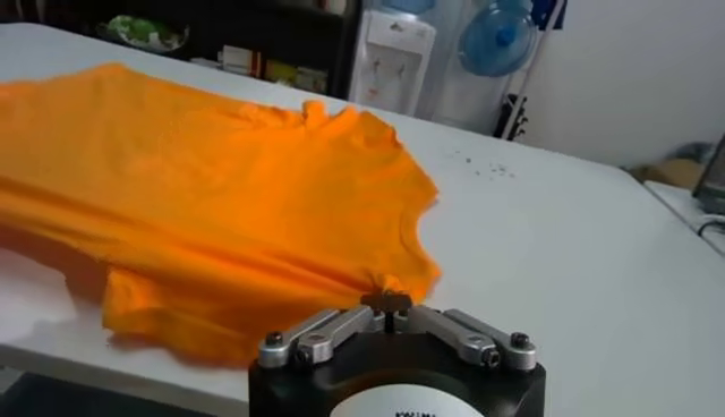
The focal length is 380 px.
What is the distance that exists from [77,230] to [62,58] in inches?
19.44

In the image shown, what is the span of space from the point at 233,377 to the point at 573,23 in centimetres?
202.1

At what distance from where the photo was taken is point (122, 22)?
168.0cm

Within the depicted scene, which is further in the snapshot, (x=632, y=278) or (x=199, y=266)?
(x=632, y=278)

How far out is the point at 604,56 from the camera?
1.742 metres

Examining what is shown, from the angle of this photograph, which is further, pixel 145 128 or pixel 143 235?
pixel 145 128

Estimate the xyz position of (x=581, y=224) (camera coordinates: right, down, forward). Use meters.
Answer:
(0.290, 0.016, 0.503)

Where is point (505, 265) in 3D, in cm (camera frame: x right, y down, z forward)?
(14.5, 5.5, 38.9)

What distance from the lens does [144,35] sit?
65.79 inches

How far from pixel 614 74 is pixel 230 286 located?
82.86 inches

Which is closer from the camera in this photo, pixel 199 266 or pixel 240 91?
pixel 199 266

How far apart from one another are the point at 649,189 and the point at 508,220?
1.294 ft

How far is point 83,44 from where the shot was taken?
67.8cm

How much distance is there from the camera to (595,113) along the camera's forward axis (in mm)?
1885

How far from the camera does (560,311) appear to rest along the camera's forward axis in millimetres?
347

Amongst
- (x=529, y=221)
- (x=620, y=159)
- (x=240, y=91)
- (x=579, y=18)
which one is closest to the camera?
(x=529, y=221)

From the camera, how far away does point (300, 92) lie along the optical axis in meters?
0.708

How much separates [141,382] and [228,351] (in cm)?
5.0

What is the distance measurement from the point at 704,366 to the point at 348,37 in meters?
1.582

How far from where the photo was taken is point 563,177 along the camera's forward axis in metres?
0.636

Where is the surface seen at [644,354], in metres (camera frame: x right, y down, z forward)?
(0.241, 0.123, 0.323)

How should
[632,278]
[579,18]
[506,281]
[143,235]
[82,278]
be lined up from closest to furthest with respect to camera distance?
[82,278], [143,235], [506,281], [632,278], [579,18]

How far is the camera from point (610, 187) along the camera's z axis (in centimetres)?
64.2
